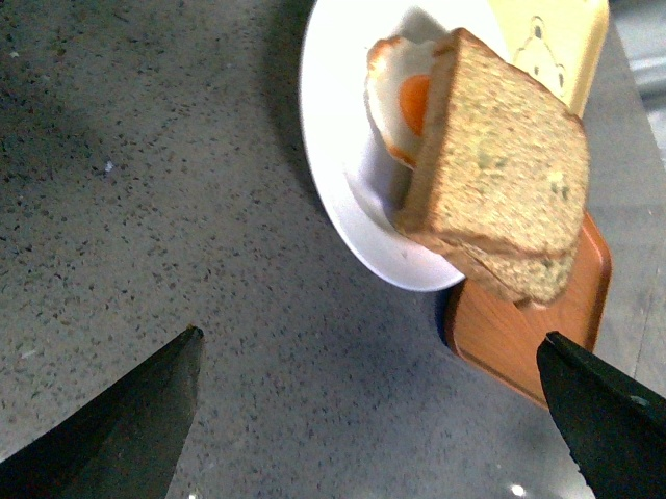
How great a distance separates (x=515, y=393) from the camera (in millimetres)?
387

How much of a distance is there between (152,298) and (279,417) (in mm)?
94

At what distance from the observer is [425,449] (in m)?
0.304

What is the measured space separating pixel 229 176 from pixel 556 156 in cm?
20.9

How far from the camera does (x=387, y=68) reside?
0.246 m

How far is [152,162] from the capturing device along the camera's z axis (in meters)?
0.173

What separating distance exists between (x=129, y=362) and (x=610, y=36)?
2.111ft

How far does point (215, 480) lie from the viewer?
198 mm

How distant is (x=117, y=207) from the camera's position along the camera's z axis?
0.165m

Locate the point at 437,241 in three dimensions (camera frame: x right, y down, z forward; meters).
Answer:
(0.059, -0.008, 0.234)

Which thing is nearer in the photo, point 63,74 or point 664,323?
point 63,74

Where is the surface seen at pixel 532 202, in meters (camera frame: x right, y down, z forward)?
(0.123, -0.033, 0.255)

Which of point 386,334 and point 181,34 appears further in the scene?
point 386,334

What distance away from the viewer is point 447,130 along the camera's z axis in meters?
0.220

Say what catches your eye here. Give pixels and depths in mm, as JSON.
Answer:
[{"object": "egg", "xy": [408, 99], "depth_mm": 244}]

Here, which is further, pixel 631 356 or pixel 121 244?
pixel 631 356

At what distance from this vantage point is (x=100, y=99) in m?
0.159

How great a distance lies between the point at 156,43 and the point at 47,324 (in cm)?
12.0
